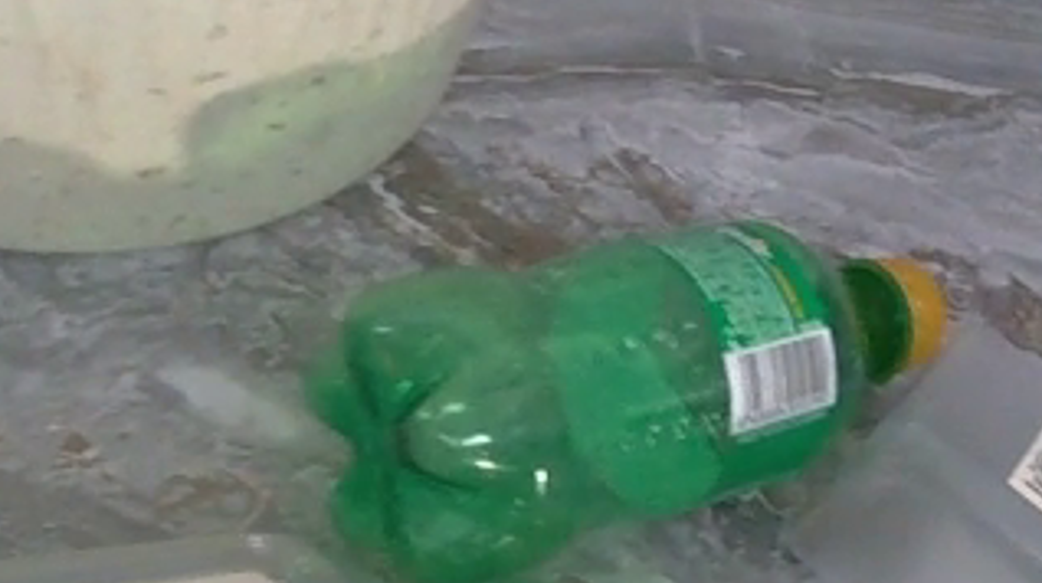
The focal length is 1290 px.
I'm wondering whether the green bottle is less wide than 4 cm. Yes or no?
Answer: No.
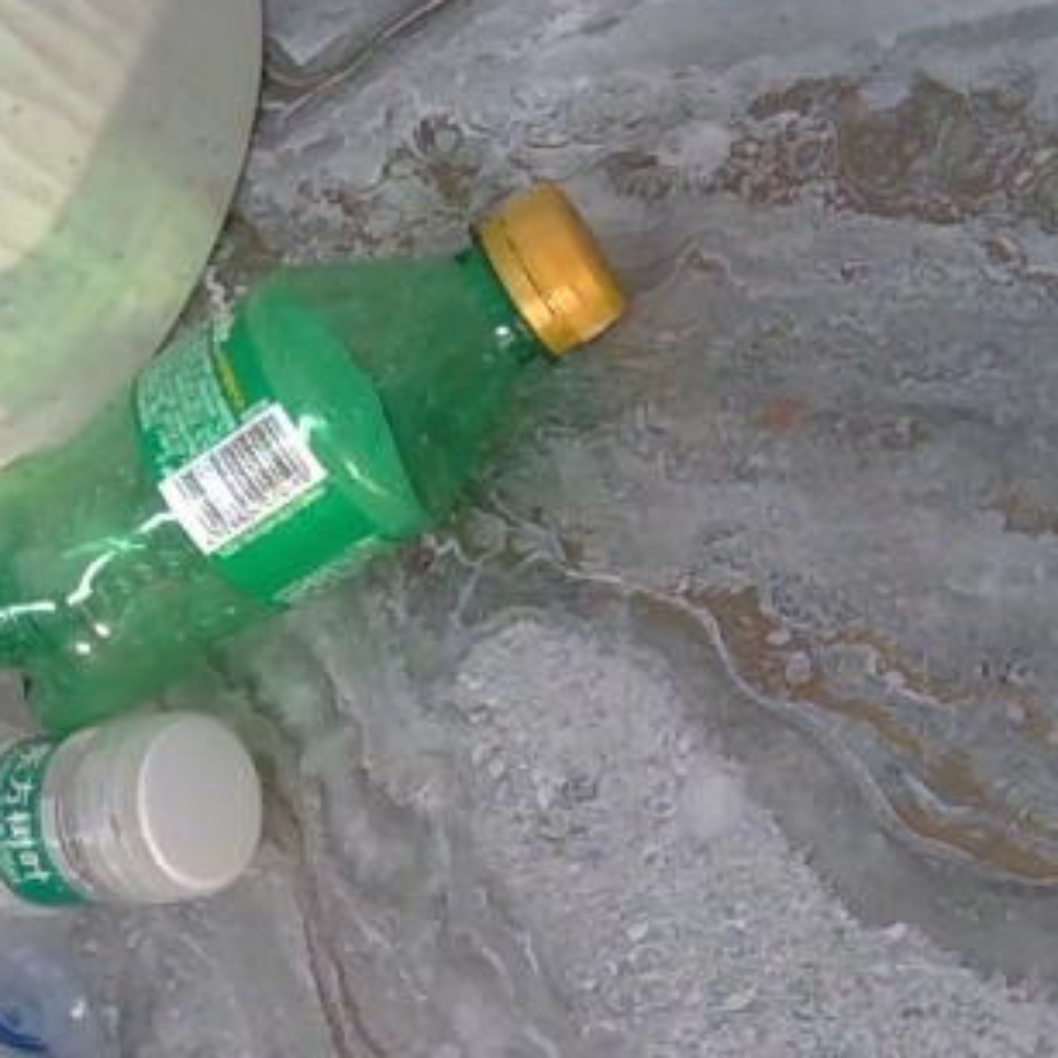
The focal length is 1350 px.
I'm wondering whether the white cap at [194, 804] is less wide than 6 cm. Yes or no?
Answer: Yes.
